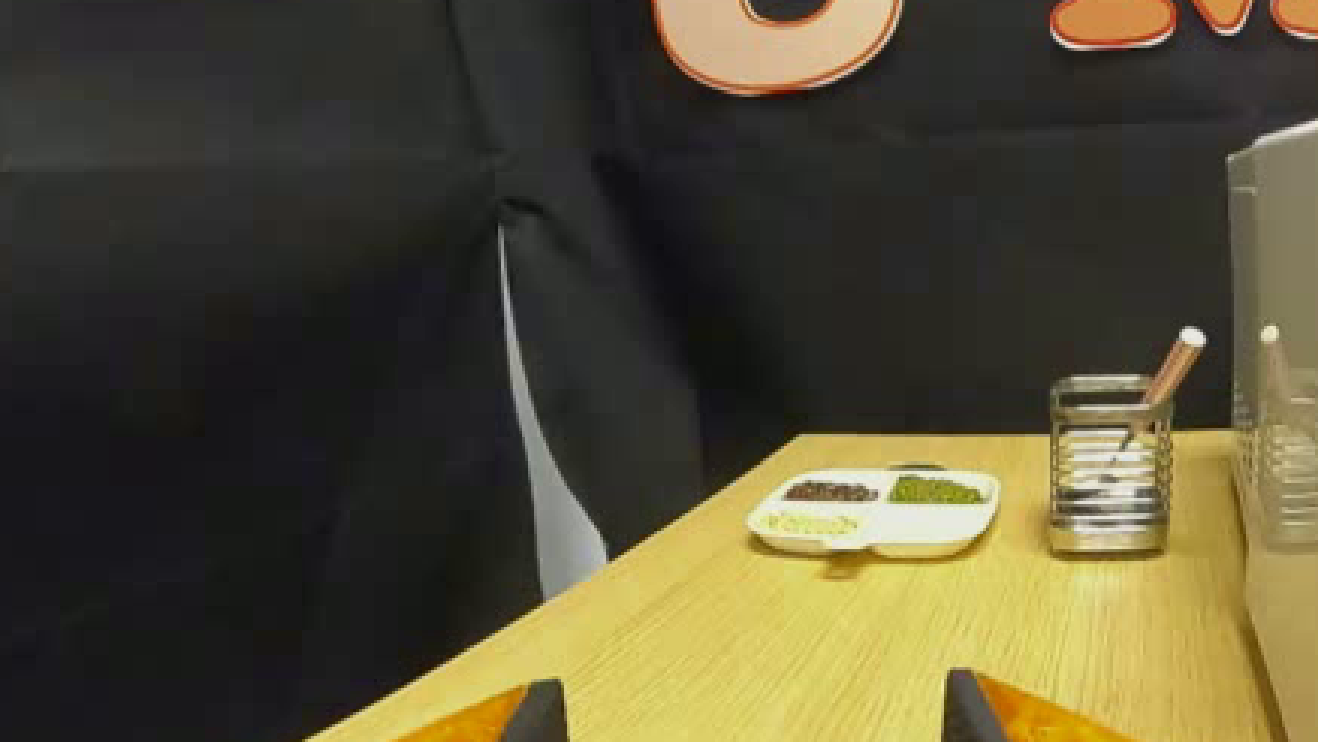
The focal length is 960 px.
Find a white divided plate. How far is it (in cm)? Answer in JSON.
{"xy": [891, 529], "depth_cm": 58.0}
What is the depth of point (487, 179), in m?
1.052
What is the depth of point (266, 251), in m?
0.762
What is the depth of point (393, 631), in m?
0.839
